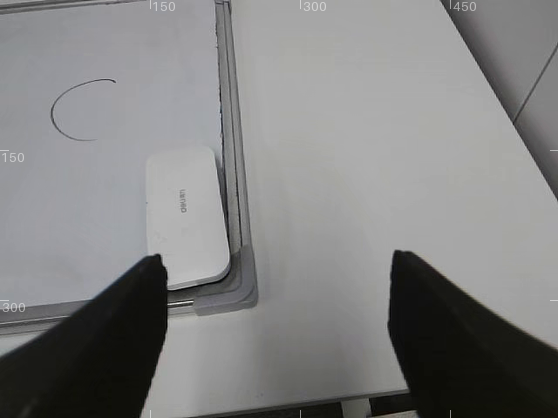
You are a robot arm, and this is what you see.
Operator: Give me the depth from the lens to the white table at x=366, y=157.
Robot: 38.4 cm
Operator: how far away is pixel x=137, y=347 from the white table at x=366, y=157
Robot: 31.4 cm
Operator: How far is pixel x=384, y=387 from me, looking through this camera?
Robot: 26.3 cm
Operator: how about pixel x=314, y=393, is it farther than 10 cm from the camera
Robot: yep
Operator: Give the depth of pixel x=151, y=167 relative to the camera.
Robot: 35.1 cm
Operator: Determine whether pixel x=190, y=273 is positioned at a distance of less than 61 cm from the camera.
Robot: yep
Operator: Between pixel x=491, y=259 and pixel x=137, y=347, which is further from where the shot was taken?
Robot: pixel x=491, y=259
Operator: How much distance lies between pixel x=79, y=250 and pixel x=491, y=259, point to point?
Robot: 30.8 cm
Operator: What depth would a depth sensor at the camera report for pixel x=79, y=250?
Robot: 32.8 cm
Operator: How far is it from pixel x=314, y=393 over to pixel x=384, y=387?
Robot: 4.3 cm
